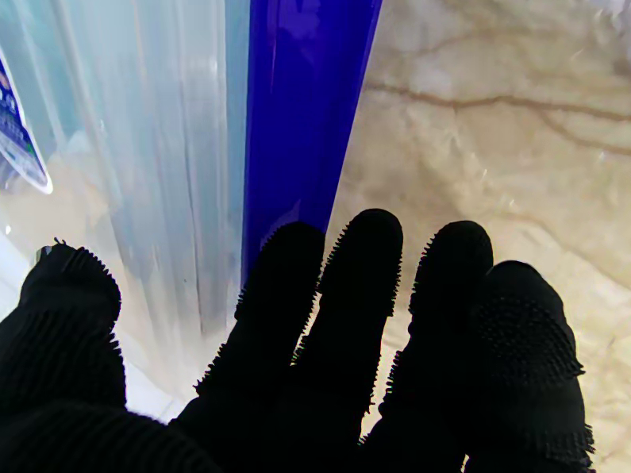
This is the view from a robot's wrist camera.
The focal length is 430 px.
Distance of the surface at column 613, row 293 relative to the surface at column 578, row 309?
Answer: 1.2 cm
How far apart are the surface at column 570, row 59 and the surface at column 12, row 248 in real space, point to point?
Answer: 48.1 cm
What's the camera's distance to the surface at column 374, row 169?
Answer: 15.9 cm
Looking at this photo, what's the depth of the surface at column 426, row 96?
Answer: 13.5 cm
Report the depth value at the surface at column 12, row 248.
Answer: 41.4 cm
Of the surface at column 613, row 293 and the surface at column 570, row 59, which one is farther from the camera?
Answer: the surface at column 613, row 293
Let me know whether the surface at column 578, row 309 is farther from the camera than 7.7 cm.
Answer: yep
